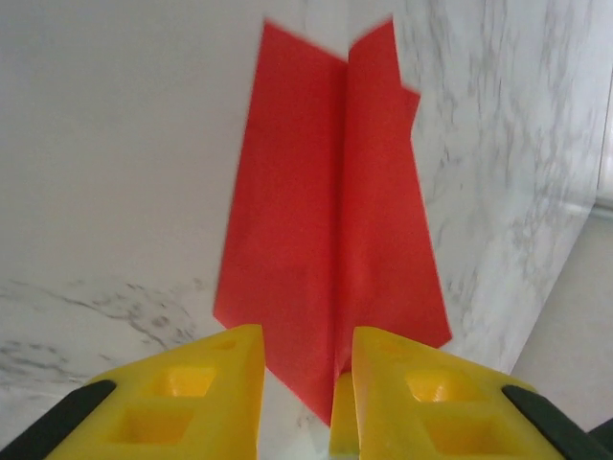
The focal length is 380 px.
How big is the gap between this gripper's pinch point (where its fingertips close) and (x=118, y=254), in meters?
0.060

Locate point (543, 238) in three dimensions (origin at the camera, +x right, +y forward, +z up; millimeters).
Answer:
(306, 478, -13)

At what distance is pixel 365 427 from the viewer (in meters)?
0.077

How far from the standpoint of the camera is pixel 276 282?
6.07 inches

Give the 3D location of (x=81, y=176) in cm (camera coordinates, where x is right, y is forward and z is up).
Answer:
(-5.6, 9.4, 1.3)

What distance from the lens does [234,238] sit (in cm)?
13.3

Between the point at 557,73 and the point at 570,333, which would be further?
the point at 570,333

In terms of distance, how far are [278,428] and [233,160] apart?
0.141 meters

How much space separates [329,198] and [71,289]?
0.099 m

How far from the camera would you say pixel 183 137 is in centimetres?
10.9

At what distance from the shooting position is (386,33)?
15.1 cm

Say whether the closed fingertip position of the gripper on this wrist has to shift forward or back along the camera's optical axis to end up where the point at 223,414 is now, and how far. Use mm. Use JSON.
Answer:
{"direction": "back", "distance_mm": 40}

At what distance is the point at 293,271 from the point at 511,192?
0.261 meters

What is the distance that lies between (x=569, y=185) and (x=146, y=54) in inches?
21.78

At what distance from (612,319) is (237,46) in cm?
77.7

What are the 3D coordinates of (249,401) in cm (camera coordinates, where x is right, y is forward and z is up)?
(-1.1, 7.5, -3.5)

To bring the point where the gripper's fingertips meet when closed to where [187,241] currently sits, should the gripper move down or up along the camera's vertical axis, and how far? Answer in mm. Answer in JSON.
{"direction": "up", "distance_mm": 26}

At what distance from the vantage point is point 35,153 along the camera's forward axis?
8.6 centimetres

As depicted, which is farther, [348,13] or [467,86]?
[467,86]

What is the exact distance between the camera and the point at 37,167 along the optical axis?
8.7 cm

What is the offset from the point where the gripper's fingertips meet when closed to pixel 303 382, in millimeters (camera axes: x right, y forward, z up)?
(-2, 91, -47)

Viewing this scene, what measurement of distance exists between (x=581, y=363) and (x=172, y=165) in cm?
75.9

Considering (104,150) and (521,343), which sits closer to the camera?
(104,150)

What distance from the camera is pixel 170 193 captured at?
0.111m

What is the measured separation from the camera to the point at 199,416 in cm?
5.5

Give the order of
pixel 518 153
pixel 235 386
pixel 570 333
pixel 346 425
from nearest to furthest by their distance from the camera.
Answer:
pixel 235 386
pixel 346 425
pixel 518 153
pixel 570 333

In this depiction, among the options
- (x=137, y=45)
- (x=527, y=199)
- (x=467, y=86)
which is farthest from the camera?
(x=527, y=199)
